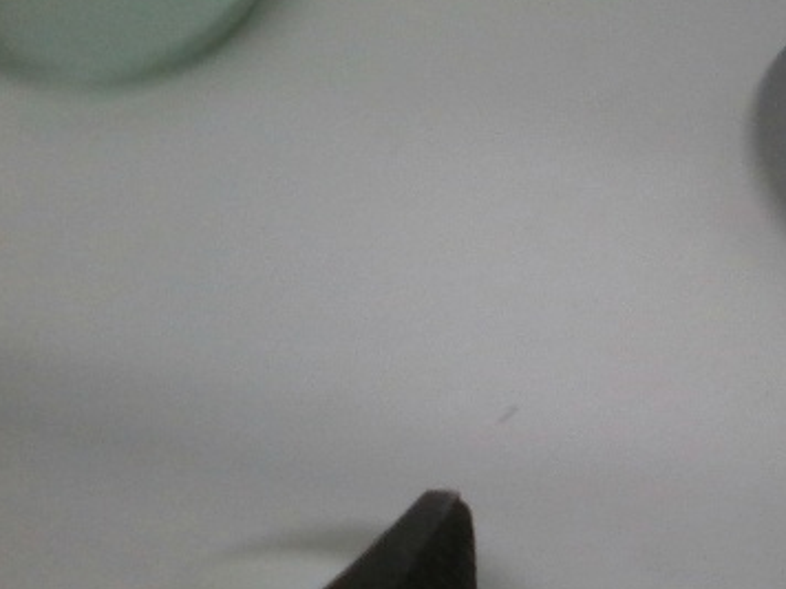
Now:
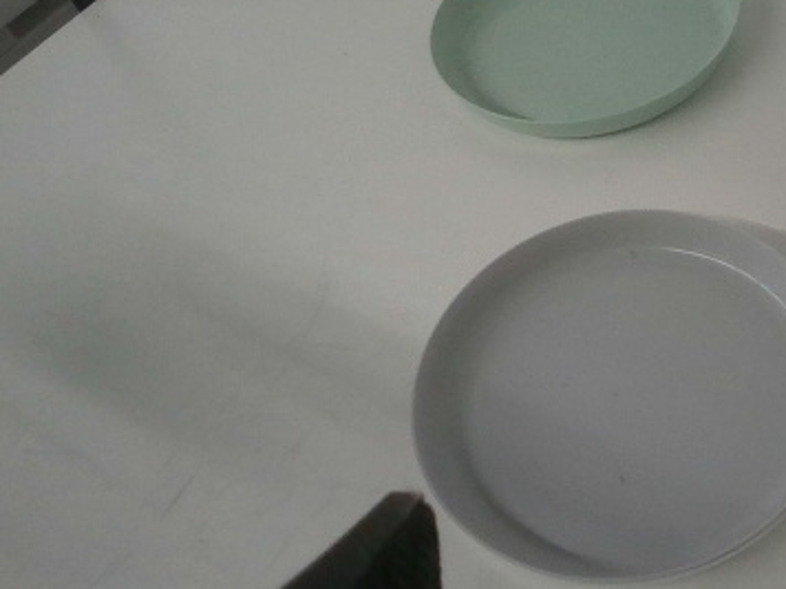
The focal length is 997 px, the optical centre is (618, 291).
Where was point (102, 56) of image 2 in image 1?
out of view
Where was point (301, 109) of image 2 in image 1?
out of view
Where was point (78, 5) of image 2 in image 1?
out of view
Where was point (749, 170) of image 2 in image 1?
[327, 80]
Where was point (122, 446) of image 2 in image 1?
out of view
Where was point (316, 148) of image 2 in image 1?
out of view
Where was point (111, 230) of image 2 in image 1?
out of view
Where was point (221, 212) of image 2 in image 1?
out of view
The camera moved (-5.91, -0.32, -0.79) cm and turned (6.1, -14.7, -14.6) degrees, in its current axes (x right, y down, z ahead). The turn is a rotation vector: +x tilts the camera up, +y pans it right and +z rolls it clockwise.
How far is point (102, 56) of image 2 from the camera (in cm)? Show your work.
In image 1: out of view, so can't triangulate
Depth ≈ 68.8 cm
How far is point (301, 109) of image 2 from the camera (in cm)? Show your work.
In image 1: out of view, so can't triangulate
Depth ≈ 62.2 cm
